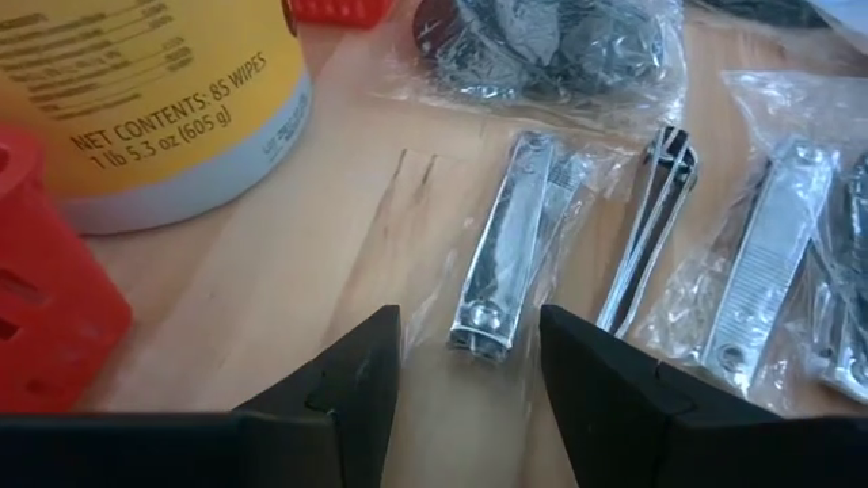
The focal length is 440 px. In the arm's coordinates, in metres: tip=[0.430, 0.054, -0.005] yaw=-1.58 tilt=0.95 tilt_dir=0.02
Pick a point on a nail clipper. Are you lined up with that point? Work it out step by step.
Nail clipper: pixel (501, 258)
Where the gripper would land, going straight down: (477, 325)
Error right in the image ≈ 0.007 m
Error up in the image ≈ 0.020 m
Image right, in the arm's axes = (cos(yaw), sin(yaw)) = (cos(-1.58), sin(-1.58)) = (-0.009, -1.000)
Image up, in the arm's axes = (-sin(yaw), cos(yaw)) = (1.000, -0.009)
Move = error right × image right + error up × image up = 0.007 × (-0.009, -1.000) + 0.020 × (1.000, -0.009) = (0.020, -0.007) m
New position = tip + move = (0.430, 0.054) + (0.020, -0.007) = (0.450, 0.047) m
Length of the move = √(0.020² + (-0.007)²) = 0.021 m
Lined up (within 0.02 m)? 0.021 ≥ 0.02, so no
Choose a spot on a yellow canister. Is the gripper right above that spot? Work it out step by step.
Yellow canister: pixel (149, 94)
Where the gripper would land, going straight down: (477, 325)
Error right in the image ≈ -0.077 m
Error up in the image ≈ 0.043 m
Image right, in the arm's axes = (cos(yaw), sin(yaw)) = (cos(-1.58), sin(-1.58)) = (-0.009, -1.000)
Image up, in the arm's axes = (-sin(yaw), cos(yaw)) = (1.000, -0.009)
Move = error right × image right + error up × image up = -0.077 × (-0.009, -1.000) + 0.043 × (1.000, -0.009) = (0.044, 0.077) m
New position = tip + move = (0.430, 0.054) + (0.044, 0.077) = (0.474, 0.131) m
Length of the move = √(0.044² + 0.077²) = 0.089 m
Lined up (within 0.02 m)? 0.089 ≥ 0.02, so no
